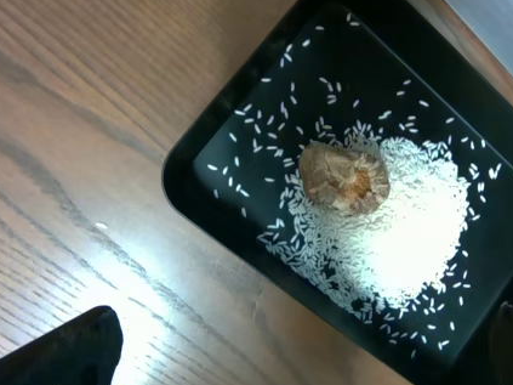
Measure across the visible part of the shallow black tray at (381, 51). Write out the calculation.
Actual size ~ 19.5 cm
Edges: (306, 305), (485, 81)
Size in the image = sqrt((485 - 306)**2 + (305 - 81)**2) = 287 px
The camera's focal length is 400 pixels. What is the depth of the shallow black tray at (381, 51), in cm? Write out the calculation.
Distance from the camera = focal length * actual size / size in the image = 400 * 19.5 / 287 = 27.2 cm
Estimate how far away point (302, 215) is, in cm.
27.2
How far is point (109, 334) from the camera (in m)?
0.091
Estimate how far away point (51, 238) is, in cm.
24.2
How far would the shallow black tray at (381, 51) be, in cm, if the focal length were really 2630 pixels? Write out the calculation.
Distance from the camera = focal length * actual size / size in the image = 2630 * 19.5 / 287 = 178.7 cm
